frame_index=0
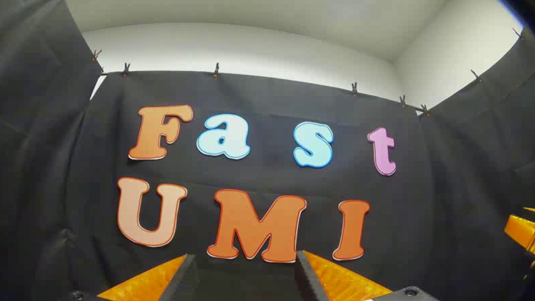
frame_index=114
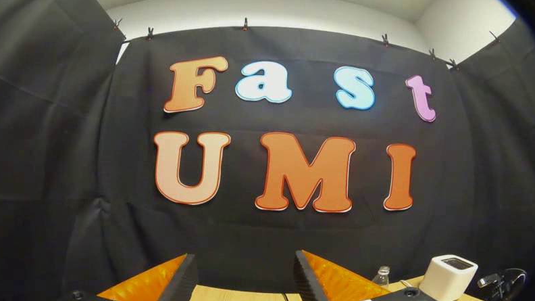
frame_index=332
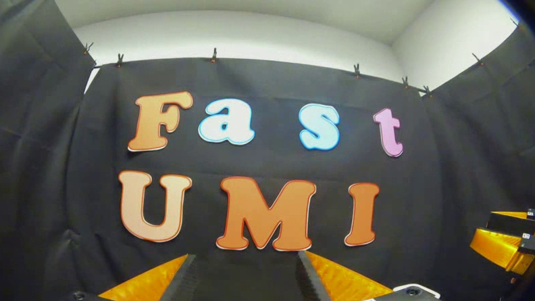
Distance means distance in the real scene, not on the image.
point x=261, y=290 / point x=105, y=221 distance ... 66.6 cm
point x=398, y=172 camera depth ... 82.6 cm
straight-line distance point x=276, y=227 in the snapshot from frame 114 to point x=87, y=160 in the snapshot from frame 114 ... 76.5 cm
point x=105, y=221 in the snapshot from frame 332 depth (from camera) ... 60.8 cm
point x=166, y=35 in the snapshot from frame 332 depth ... 182.7 cm
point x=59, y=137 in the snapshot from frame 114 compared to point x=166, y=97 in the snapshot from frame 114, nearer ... point x=59, y=137 in the snapshot from frame 114
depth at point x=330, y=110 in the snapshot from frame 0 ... 102.9 cm
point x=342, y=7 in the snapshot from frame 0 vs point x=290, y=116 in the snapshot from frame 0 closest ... point x=290, y=116 in the snapshot from frame 0
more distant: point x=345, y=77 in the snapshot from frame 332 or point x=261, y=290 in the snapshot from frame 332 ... point x=345, y=77 in the snapshot from frame 332
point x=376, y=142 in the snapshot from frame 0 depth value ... 95.5 cm
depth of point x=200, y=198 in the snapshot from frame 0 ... 73.8 cm
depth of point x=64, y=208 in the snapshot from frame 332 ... 51.3 cm
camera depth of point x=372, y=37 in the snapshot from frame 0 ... 202.4 cm
